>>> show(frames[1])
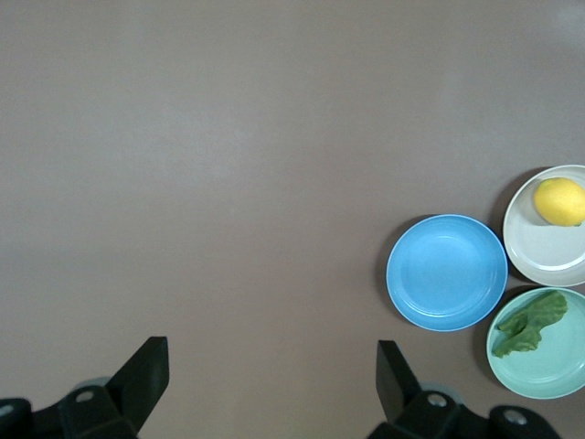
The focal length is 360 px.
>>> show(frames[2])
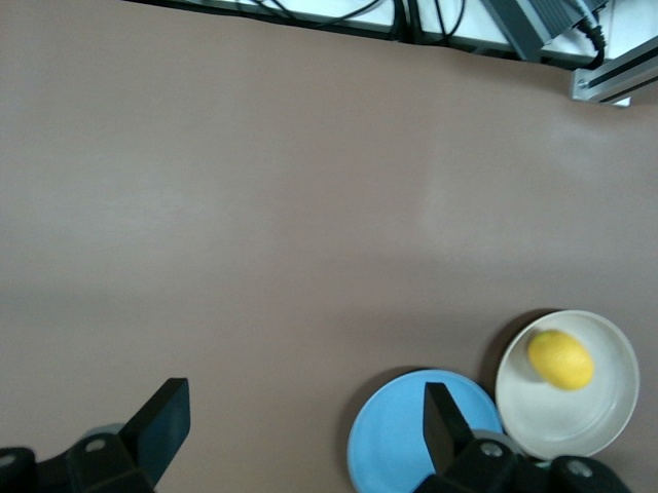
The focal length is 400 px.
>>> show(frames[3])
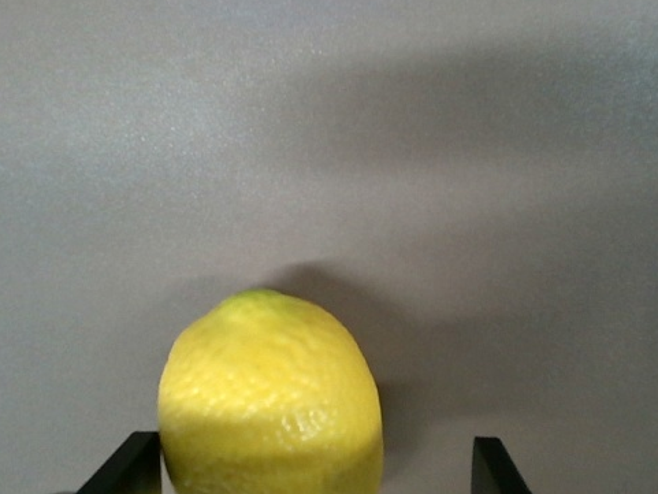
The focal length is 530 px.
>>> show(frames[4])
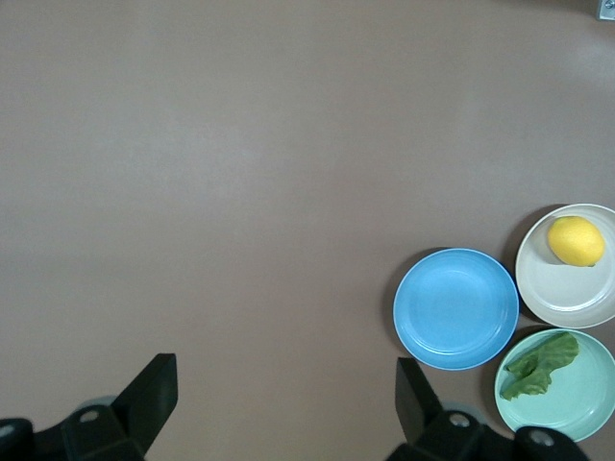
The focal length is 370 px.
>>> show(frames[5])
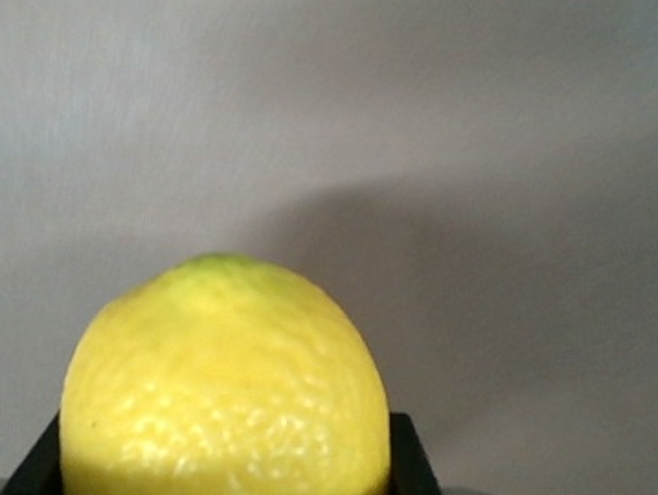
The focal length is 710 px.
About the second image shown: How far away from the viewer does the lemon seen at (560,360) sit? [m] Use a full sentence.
Measured from the camera, the lemon seen at (560,360) is 0.469 m away.

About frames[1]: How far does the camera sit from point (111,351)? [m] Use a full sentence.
Measured from the camera, point (111,351) is 0.645 m away.

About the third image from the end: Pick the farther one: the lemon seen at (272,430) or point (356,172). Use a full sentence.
Comparing the lemon seen at (272,430) with point (356,172), the object at greater depth is point (356,172).

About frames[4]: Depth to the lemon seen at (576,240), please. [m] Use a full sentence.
The z-distance from the camera to the lemon seen at (576,240) is 0.533 m.

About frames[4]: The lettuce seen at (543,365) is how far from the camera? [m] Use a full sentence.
The depth of the lettuce seen at (543,365) is 0.600 m.

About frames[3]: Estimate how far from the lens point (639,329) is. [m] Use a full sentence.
Seen from the camera, point (639,329) lies at a depth of 0.174 m.

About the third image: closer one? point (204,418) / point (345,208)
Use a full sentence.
Of point (204,418) and point (345,208), the one in front from the camera's view is point (204,418).

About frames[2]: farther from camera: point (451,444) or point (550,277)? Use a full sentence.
Of point (451,444) and point (550,277), the camera is farther from point (550,277).

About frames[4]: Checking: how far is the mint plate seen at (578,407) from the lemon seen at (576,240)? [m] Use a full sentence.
Measured point to point, the mint plate seen at (578,407) and the lemon seen at (576,240) are 0.301 m apart.

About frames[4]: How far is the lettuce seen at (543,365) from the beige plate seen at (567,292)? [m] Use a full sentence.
The Euclidean distance from the lettuce seen at (543,365) to the beige plate seen at (567,292) measures 0.125 m.

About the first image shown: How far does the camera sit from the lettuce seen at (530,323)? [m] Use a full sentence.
The picture puts the lettuce seen at (530,323) at a depth of 0.596 m.

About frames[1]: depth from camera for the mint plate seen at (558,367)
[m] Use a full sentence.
The mint plate seen at (558,367) has a depth from the camera of 0.616 m.

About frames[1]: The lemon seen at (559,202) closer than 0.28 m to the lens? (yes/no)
no

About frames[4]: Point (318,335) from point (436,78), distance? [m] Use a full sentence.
Between point (318,335) and point (436,78), the distance is 0.452 m.

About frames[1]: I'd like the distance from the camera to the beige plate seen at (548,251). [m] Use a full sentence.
The camera is separated from the beige plate seen at (548,251) by 0.590 m.

